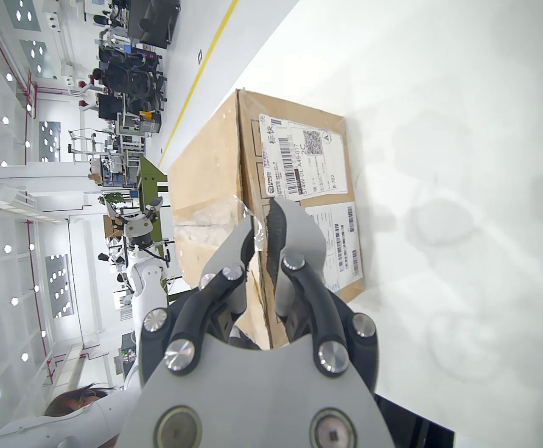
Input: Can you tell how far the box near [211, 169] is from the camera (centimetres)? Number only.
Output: 22.6
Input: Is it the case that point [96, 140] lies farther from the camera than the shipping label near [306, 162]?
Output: yes
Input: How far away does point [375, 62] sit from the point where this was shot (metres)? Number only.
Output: 0.218
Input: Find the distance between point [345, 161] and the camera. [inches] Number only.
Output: 10.3
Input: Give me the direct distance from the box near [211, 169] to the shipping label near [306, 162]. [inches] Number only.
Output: 4.1
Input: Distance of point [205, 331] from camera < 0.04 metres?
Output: no
